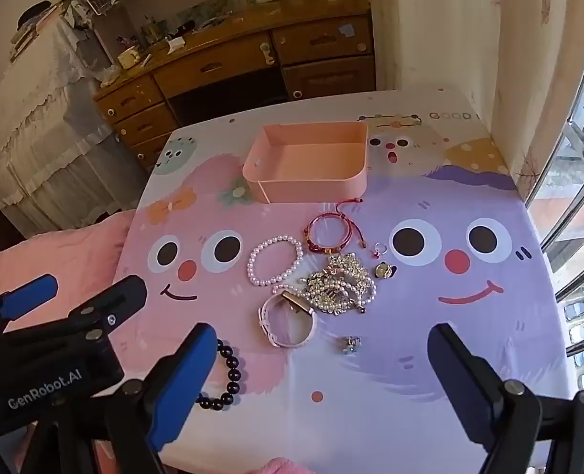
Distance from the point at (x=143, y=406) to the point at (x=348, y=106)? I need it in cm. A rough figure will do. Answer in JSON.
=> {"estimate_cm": 57}
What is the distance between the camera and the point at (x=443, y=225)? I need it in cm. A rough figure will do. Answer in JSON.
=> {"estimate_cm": 34}
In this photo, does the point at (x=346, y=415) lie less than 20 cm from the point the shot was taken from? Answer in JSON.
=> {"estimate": false}
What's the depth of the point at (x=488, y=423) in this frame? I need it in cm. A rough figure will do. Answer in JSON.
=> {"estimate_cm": 6}
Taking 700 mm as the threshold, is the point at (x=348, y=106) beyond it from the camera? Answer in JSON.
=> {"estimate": false}
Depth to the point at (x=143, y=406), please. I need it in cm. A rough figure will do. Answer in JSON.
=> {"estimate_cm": 7}
